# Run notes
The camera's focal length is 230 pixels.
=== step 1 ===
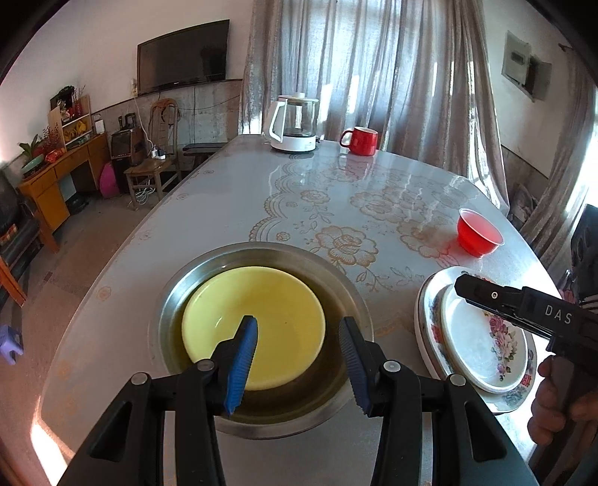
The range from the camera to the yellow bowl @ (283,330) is 20.4cm.
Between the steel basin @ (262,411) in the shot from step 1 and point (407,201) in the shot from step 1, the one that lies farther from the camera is point (407,201) in the shot from step 1.
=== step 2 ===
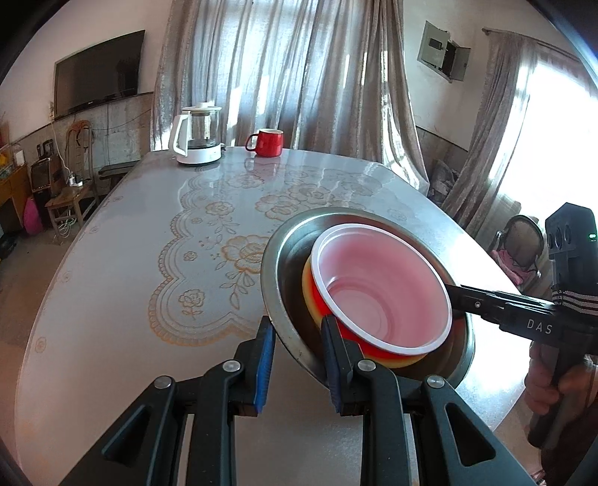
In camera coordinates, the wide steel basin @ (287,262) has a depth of 15.3cm.
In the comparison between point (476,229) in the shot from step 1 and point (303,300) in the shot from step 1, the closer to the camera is point (303,300) in the shot from step 1.
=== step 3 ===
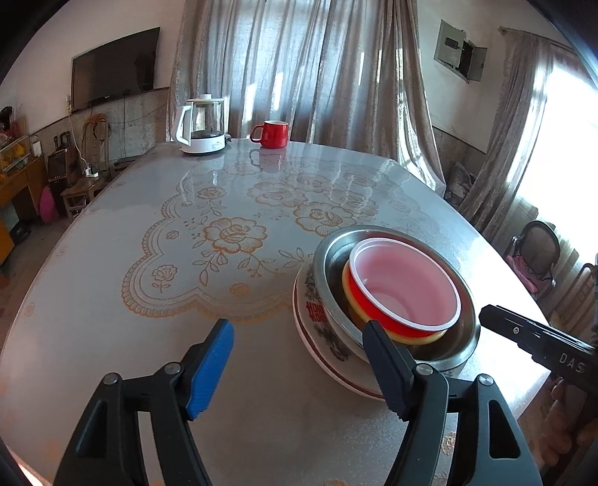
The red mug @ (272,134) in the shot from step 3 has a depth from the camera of 64.0cm.
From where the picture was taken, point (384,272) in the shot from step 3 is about 23.3cm away.
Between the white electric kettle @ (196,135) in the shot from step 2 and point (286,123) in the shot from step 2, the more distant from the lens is point (286,123) in the shot from step 2.
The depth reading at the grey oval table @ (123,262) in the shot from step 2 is 26.3cm.
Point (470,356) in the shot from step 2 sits 11.8cm from the camera.
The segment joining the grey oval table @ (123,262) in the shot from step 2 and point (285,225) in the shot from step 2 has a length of 26.0cm.
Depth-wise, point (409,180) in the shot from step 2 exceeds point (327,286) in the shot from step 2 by 164.1cm.
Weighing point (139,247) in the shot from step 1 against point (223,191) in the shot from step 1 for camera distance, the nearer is point (139,247) in the shot from step 1.
